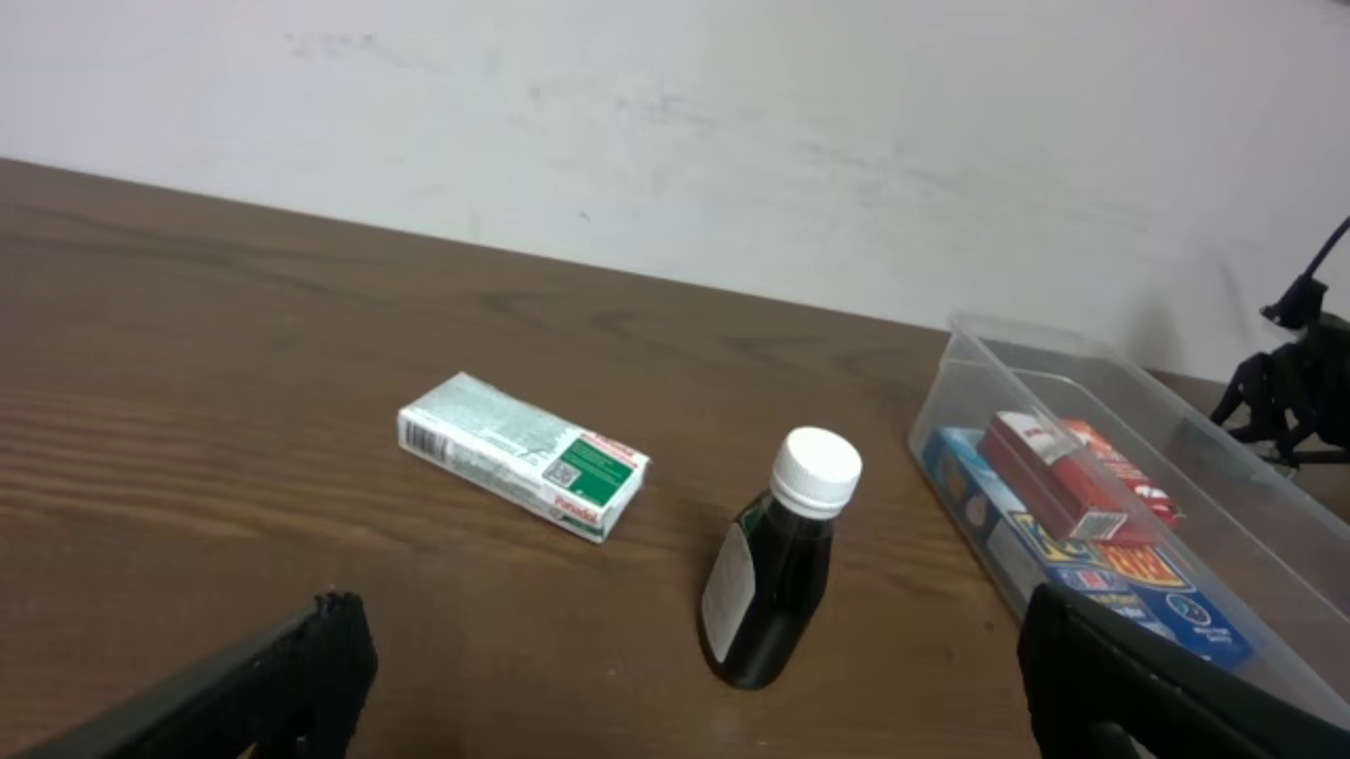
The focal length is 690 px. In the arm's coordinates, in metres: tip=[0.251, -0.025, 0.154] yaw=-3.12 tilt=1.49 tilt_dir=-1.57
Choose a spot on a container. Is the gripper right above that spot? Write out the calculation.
Container: at (1258, 540)
Where the gripper would land: below the picture
Offset right in the picture ≈ 0.338 m
Offset up in the picture ≈ 0.199 m
Picture right, in the arm's axes = (cos(yaw), sin(yaw)) = (cos(-3.12), sin(-3.12)) = (-1.000, -0.022)
Picture up, in the arm's axes = (-sin(yaw), cos(yaw)) = (0.022, -1.000)
Move = offset right × picture right + offset up × picture up = 0.338 × (-1.000, -0.022) + 0.199 × (0.022, -1.000) = (-0.334, -0.206) m
Goal = tip + move = (0.251, -0.025) + (-0.334, -0.206) = (-0.083, -0.231) m
Distance to move = √((-0.334)² + (-0.206)²) = 0.392 m
Lined up (within 0.02 m)? 0.392 ≥ 0.02, so no
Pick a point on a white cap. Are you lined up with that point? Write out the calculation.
White cap: at (817, 466)
Where the gripper would land: below the picture
Offset right in the picture ≈ 0.067 m
Offset up in the picture ≈ 0.129 m
Picture right, in the arm's axes = (cos(yaw), sin(yaw)) = (cos(-3.12), sin(-3.12)) = (-1.000, -0.022)
Picture up, in the arm's axes = (-sin(yaw), cos(yaw)) = (0.022, -1.000)
Move = offset right × picture right + offset up × picture up = 0.067 × (-1.000, -0.022) + 0.129 × (0.022, -1.000) = (-0.064, -0.130) m
Goal = tip + move = (0.251, -0.025) + (-0.064, -0.130) = (0.187, -0.155) m
Distance to move = √((-0.064)² + (-0.130)²) = 0.145 m
Lined up (within 0.02 m)? 0.145 ≥ 0.02, so no
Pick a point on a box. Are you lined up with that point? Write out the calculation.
Box: at (551, 464)
Where the gripper would land: below the picture
Offset right in the picture ≈ -0.027 m
Offset up in the picture ≈ 0.202 m
Picture right, in the arm's axes = (cos(yaw), sin(yaw)) = (cos(-3.12), sin(-3.12)) = (-1.000, -0.022)
Picture up, in the arm's axes = (-sin(yaw), cos(yaw)) = (0.022, -1.000)
Move = offset right × picture right + offset up × picture up = -0.027 × (-1.000, -0.022) + 0.202 × (0.022, -1.000) = (0.031, -0.201) m
Goal = tip + move = (0.251, -0.025) + (0.031, -0.201) = (0.282, -0.226) m
Distance to move = √(0.031² + (-0.201)²) = 0.203 m
Lined up (within 0.02 m)? 0.203 ≥ 0.02, so no
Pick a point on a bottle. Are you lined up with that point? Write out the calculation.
Bottle: at (770, 570)
Where the gripper would land: below the picture
Offset right in the picture ≈ 0.065 m
Offset up in the picture ≈ 0.122 m
Picture right, in the arm's axes = (cos(yaw), sin(yaw)) = (cos(-3.12), sin(-3.12)) = (-1.000, -0.022)
Picture up, in the arm's axes = (-sin(yaw), cos(yaw)) = (0.022, -1.000)
Move = offset right × picture right + offset up × picture up = 0.065 × (-1.000, -0.022) + 0.122 × (0.022, -1.000) = (-0.062, -0.123) m
Goal = tip + move = (0.251, -0.025) + (-0.062, -0.123) = (0.189, -0.148) m
Distance to move = √((-0.062)² + (-0.123)²) = 0.138 m
Lined up (within 0.02 m)? 0.138 ≥ 0.02, so no
